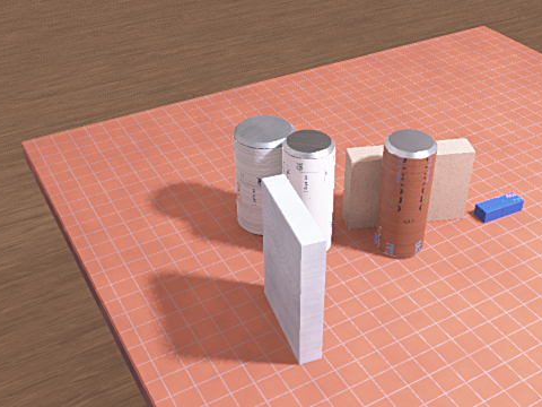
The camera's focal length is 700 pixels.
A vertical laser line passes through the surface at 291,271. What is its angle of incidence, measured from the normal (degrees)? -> 90
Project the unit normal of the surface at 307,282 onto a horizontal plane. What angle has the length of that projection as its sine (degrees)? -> 90
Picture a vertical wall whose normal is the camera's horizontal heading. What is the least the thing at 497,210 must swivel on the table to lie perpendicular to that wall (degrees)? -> 65
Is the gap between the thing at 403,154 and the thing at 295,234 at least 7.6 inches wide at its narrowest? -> Nope.
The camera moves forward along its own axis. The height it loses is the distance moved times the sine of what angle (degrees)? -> 36
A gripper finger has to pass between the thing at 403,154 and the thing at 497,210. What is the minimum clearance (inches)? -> 3.2
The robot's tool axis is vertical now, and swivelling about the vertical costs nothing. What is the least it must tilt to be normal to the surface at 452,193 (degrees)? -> 90
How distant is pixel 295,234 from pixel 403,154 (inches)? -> 6.8
